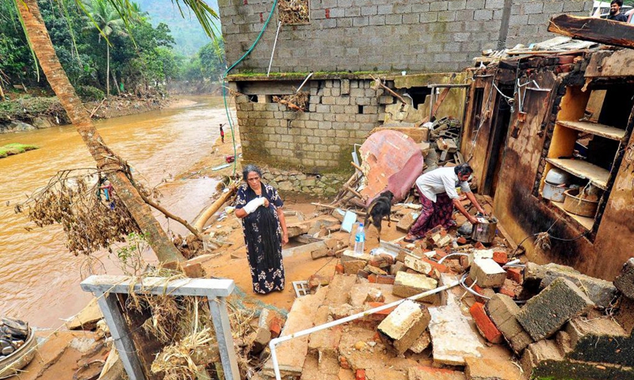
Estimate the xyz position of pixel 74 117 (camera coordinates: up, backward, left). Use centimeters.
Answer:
(92, -381, 308)

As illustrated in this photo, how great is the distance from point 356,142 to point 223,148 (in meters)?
9.34

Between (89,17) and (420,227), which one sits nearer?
(89,17)

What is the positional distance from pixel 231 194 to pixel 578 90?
474cm

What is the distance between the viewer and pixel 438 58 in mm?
7402

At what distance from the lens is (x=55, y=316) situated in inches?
212

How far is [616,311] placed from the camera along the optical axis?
2006 mm

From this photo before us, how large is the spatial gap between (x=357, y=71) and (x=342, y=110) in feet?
3.51

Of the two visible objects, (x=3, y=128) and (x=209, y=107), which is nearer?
(x=3, y=128)

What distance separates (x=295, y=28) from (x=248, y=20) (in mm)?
1384

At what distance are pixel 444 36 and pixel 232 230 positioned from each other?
682 cm

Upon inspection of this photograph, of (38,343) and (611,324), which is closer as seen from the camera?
(611,324)

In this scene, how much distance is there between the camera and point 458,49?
7215 mm

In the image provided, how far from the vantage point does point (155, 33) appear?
98.5 feet

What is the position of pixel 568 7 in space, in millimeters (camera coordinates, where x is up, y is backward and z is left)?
(3809, -6250, -5247)

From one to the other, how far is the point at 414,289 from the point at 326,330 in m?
0.90

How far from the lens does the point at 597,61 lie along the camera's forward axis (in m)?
2.77

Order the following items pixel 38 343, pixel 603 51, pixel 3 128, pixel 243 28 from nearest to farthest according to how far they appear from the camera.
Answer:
1. pixel 603 51
2. pixel 38 343
3. pixel 243 28
4. pixel 3 128

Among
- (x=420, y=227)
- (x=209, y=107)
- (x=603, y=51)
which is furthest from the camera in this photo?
(x=209, y=107)

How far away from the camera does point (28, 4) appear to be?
3.27 meters

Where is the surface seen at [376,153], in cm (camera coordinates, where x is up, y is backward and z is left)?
(80, -661, -132)

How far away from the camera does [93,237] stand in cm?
379

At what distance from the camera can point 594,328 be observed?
1939 millimetres
